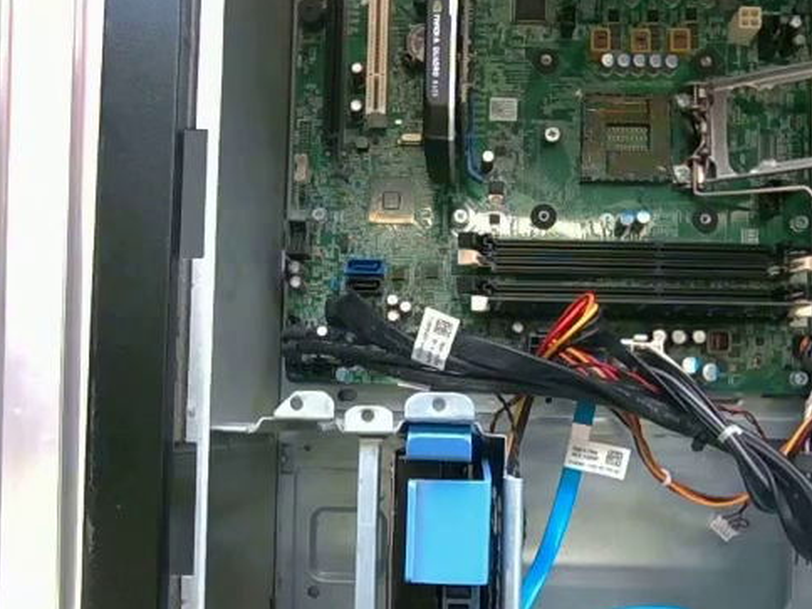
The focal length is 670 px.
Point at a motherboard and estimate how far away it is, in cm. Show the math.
Location: (495, 146)
Edges: (289, 194), (807, 194)
Size in pixels = 807 - 289 = 518 px
Actual size ≈ 24.1 cm
Distance from the camera = focal length · actual size / size in pixels = 670 · 24.1 / 518 = 31.2 cm
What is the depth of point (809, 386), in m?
0.304
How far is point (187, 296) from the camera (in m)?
0.160
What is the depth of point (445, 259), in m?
0.311
